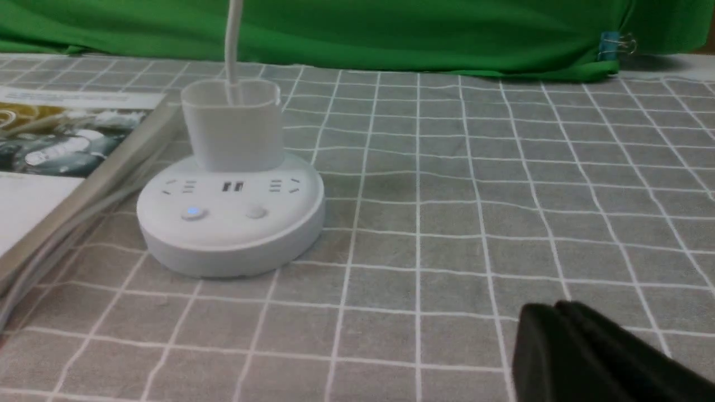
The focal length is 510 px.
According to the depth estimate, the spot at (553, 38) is 0.614 meters from the camera.
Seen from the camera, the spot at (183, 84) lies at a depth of 0.592 meters.
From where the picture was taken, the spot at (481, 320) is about 0.318 meters away.
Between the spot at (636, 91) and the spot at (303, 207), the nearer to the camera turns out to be the spot at (303, 207).
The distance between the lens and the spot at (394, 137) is 0.505 meters.
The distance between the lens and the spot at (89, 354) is 0.289 meters.
